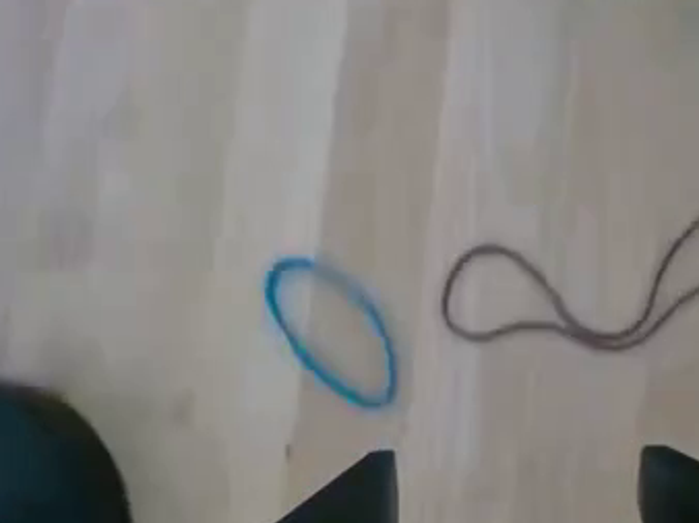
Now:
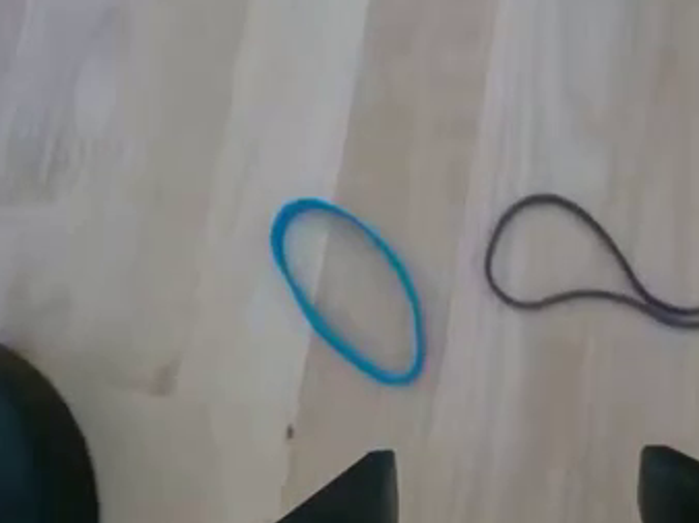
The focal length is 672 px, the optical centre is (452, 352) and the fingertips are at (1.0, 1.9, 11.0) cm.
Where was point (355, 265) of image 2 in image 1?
[335, 310]
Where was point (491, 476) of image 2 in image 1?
[455, 482]
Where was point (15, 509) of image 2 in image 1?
out of view
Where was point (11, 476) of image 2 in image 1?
[54, 501]
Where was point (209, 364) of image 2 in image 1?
[218, 398]
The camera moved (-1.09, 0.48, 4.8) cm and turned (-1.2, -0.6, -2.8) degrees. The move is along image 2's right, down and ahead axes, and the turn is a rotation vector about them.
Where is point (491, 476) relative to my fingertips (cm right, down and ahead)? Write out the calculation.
Match in image 1: (455, 482)
Lens distortion: small
Without the rotation = (455, 482) rotated by (1.2, 0.6, 2.8) degrees = (456, 468)
Parallax in x = 456 - 491 = -35 px
Pixels from centre = 456 - 452 = 4 px
Depth = (focal length * move right - pixels from centre * move ahead) / parallax = (672 * (-1.09) - 4 * 4.8) / (-35) = (-732.48 - 19.2) / (-35) = -751.68 / (-35) = 21.5 cm
Right of the camera = (x - centre x) * depth / focal length = (491 - 452) * 21.5 / 672 = 1.2 cm
Down from the camera = (y - centre y) * depth / focal length = (476 - 352) * 21.5 / 672 = 4.0 cm
Offset = (right, down, depth) - fingertips = (1.2, 4.0, 21.5) - (1.0, 1.9, 11.0) = (0.2, 2.1, 10.5) cm
Between the fingers? no
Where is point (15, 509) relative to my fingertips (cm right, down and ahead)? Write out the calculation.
Match in image 1: out of view, so can't triangulate
Depth by eye ≈ 20.9 cm
Right of the camera ≈ -13.8 cm
Down from the camera ≈ 4.9 cm
Offset = (right, down, depth) - fingertips = (-13.8, 4.9, 20.9) - (1.0, 1.9, 11.0) = (-14.8, 3.0, 9.9) cm
Between the fingers? no
